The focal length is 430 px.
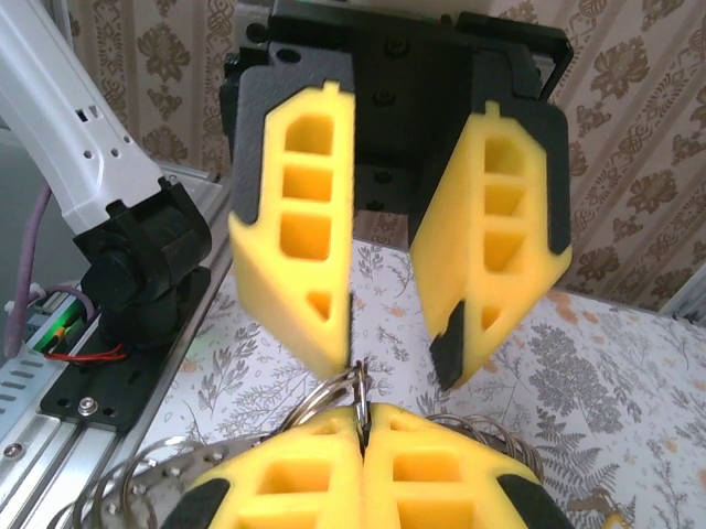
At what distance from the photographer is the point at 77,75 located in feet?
0.95

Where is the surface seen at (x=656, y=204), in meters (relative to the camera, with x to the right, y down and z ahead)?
(0.448, -0.089, 0.634)

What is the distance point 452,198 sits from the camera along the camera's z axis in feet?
0.37

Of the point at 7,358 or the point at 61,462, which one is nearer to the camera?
the point at 61,462

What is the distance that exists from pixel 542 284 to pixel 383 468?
57 mm

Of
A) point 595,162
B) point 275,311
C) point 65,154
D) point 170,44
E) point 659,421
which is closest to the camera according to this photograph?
point 275,311

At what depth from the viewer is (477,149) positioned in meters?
0.10

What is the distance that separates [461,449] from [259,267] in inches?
1.99

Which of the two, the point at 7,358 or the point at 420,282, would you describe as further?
the point at 7,358

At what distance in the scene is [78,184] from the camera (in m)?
0.29

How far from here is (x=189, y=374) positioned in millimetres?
388

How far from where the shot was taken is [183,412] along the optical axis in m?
0.36

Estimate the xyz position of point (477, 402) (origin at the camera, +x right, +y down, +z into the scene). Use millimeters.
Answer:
(124, 143, 442)

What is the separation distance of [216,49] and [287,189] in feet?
1.79

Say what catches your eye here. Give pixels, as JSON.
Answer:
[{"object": "keyring", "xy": [355, 388]}]

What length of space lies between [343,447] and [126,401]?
340 millimetres

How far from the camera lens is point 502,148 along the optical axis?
107 mm

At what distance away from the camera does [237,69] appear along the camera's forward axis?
5.05 inches
